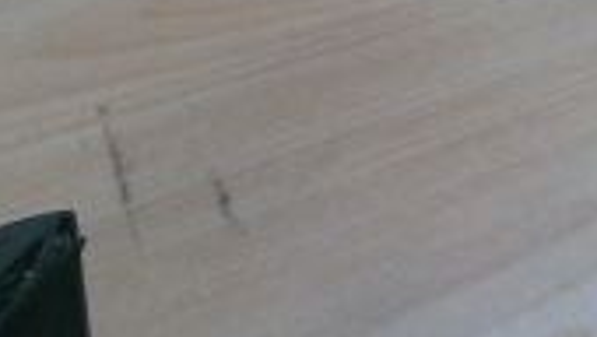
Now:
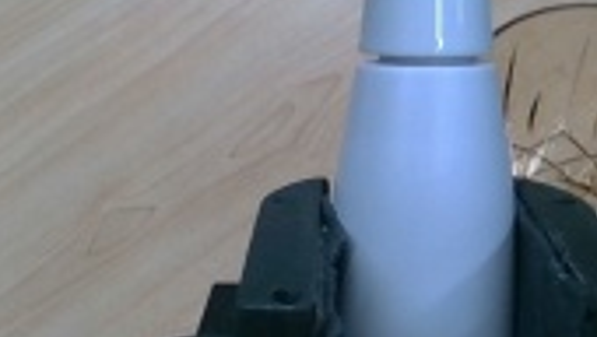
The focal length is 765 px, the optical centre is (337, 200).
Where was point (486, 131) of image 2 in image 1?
moved
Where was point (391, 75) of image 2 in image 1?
out of view
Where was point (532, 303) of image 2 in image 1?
on the gripper
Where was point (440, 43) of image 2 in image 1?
out of view
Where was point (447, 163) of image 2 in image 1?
out of view
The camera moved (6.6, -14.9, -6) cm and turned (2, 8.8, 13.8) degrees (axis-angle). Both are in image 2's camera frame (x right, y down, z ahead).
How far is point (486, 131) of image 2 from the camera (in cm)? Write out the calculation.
Match in image 1: it moved, so can't triangulate
Depth by eye ≈ 9.2 cm
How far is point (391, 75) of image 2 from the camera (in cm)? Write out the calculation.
Match in image 1: out of view, so can't triangulate
Depth by eye ≈ 9.0 cm
